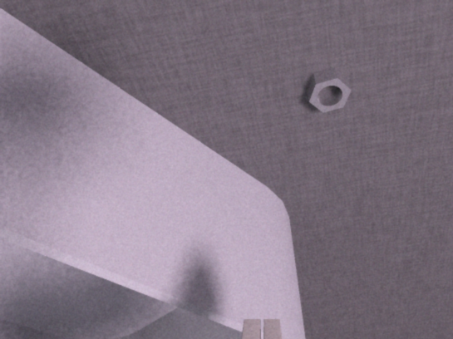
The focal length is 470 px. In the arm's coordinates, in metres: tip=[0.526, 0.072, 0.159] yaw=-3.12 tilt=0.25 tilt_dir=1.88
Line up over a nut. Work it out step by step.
Nut: pixel (330, 98)
Where the gripper would land: (244, 84)
Error right in the picture ≈ 0.038 m
Error up in the picture ≈ -0.008 m
Picture right, in the arm's axes = (cos(yaw), sin(yaw)) = (cos(-3.12), sin(-3.12)) = (-1.000, -0.022)
Picture up, in the arm's axes = (-sin(yaw), cos(yaw)) = (0.022, -1.000)
Move = error right × picture right + error up × picture up = 0.038 × (-1.000, -0.022) + (-0.008) × (0.022, -1.000) = (-0.038, 0.007) m
Goal = tip + move = (0.526, 0.072) + (-0.038, 0.007) = (0.488, 0.079) m
Distance to move = √((-0.038)² + 0.007²) = 0.039 m
Lined up to begin with (within 0.02 m)? 0.039 ≥ 0.02, so no
